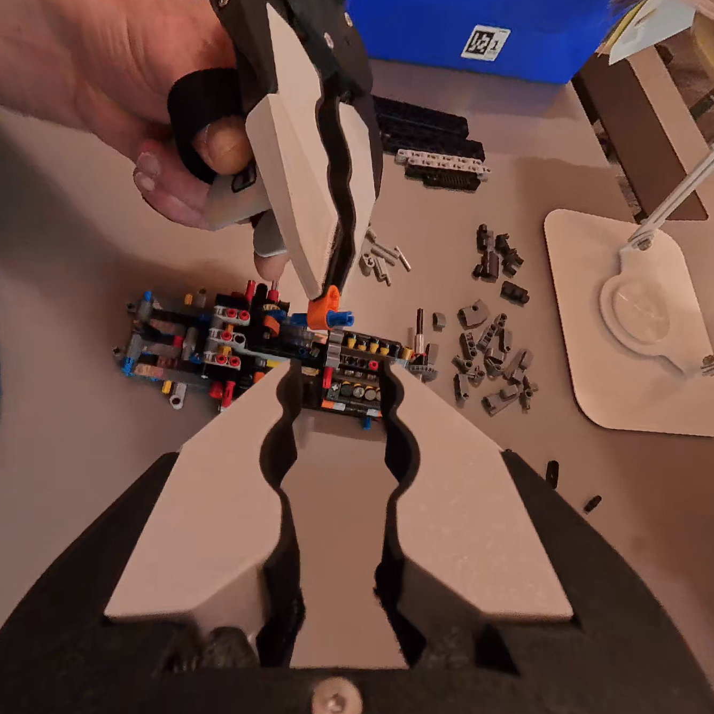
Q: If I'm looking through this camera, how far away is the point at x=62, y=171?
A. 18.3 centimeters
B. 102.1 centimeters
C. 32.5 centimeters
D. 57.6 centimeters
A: C. 32.5 centimeters
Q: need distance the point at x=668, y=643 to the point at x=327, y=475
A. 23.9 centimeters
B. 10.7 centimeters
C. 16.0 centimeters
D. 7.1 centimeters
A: A. 23.9 centimeters
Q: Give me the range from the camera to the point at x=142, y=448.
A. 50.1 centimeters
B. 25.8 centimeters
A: B. 25.8 centimeters
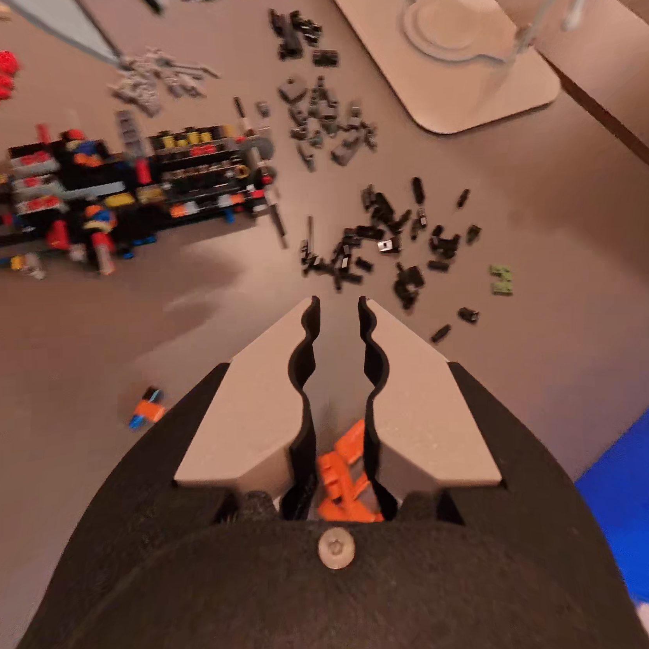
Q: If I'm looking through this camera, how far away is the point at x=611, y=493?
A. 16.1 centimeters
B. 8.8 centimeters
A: A. 16.1 centimeters
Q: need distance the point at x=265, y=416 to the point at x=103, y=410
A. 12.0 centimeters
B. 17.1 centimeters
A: B. 17.1 centimeters
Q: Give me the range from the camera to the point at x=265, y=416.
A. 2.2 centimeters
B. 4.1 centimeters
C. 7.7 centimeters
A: C. 7.7 centimeters
